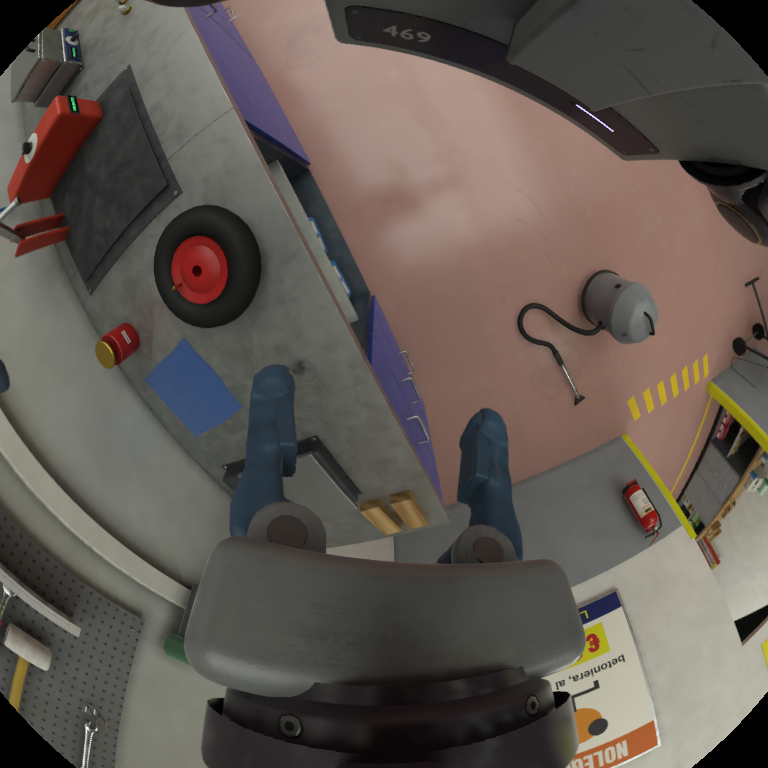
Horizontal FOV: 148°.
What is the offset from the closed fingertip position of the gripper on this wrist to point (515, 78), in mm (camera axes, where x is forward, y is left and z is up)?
(1, -102, 247)

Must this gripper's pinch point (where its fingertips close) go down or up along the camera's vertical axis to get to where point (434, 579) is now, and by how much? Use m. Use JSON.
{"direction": "down", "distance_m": 0.023}

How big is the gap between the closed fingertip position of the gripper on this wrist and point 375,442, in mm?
673

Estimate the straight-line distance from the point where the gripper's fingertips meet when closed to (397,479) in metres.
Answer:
0.792

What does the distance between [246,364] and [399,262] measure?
39.14 inches

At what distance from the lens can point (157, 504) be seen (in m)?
0.625

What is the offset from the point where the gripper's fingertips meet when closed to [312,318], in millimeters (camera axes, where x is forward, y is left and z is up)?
(472, 148, 146)

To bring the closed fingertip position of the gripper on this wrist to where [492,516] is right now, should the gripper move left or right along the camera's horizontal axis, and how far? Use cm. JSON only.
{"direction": "right", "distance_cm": 3.2}

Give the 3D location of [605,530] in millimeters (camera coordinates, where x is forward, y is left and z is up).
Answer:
(1556, -1621, -1072)

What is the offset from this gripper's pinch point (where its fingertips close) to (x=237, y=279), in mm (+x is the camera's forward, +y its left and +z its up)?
(355, 270, 203)

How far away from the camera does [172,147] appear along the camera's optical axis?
0.365 meters

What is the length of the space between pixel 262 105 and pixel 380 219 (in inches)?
30.54

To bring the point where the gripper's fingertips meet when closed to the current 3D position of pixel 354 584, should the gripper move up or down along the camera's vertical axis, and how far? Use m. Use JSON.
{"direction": "down", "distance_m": 0.021}

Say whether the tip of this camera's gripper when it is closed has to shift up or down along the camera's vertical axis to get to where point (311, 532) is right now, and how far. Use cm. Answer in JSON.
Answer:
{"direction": "down", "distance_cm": 2.3}

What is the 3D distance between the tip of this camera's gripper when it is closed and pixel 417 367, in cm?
158.0

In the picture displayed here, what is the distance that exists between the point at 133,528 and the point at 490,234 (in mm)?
1811

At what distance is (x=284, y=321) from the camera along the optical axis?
0.596 meters

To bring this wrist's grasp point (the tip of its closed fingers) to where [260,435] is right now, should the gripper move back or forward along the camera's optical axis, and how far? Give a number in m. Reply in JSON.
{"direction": "back", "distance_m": 0.041}

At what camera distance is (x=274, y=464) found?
7.6cm

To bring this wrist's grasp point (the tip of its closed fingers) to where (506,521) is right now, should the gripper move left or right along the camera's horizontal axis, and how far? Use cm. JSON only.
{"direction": "right", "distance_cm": 3.7}
